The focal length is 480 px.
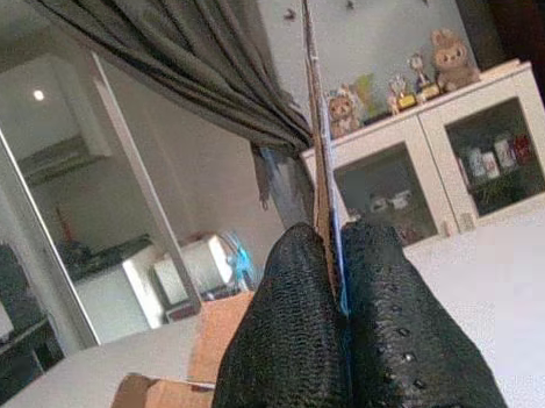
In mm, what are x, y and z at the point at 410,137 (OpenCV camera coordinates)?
(366, -175, 1222)

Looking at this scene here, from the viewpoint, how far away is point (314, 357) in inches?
2.36

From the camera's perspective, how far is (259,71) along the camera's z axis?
1445 mm

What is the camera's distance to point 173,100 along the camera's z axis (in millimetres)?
1458

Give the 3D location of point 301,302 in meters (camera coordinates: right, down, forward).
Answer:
(0.004, 0.014, 0.067)

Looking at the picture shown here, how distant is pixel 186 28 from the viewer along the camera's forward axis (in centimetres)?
141.6

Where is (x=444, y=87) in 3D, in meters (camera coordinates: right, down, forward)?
(0.529, -0.358, 1.416)

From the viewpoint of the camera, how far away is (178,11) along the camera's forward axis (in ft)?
4.63

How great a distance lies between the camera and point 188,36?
1.42 meters

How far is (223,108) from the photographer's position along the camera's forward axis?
147.1cm

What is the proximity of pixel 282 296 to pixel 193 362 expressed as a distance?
0.15 meters

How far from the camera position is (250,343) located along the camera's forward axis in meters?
0.07

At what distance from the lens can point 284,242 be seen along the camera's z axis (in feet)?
0.27
